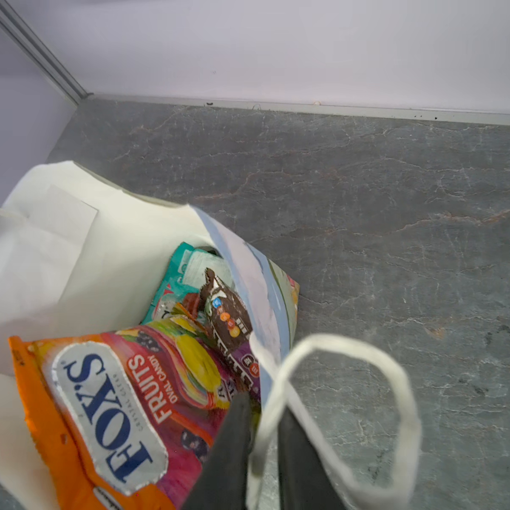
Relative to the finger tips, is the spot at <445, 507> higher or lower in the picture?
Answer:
lower
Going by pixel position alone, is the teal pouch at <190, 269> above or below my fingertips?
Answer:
above
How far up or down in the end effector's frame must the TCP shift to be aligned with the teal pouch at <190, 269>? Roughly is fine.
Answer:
down by 5 cm
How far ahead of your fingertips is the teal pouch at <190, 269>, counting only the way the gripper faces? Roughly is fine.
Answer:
about 16 cm
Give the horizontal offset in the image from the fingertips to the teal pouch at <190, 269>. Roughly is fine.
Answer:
left by 7 cm
